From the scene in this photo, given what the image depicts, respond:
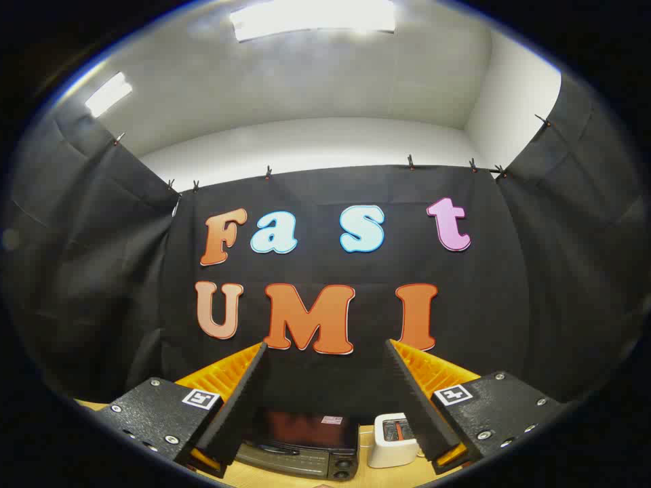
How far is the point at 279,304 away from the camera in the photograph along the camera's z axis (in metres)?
0.774

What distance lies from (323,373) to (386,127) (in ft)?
8.836

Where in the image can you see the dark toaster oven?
(304, 444)

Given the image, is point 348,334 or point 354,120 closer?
point 348,334

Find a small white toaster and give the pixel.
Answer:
(393, 439)

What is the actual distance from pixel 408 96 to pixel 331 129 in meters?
1.059

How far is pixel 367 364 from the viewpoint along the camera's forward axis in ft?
2.068

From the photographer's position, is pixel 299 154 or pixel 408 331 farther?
pixel 299 154

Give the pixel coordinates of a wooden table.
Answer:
(296, 483)

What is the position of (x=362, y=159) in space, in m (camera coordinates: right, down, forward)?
(0.354, -0.935, 1.980)

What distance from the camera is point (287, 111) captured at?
2175 millimetres

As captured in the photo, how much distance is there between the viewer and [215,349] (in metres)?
0.735

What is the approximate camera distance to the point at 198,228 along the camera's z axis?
1.035 metres

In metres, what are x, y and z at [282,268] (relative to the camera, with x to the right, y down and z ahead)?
(-0.167, 0.106, 0.845)

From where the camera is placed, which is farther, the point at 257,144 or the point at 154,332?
the point at 257,144

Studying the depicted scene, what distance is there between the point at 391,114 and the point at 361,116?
37.4 centimetres

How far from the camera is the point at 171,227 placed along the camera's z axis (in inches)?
41.57

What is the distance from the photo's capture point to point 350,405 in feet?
1.848

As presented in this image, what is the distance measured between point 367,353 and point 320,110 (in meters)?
2.725

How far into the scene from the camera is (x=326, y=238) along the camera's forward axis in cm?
87.0
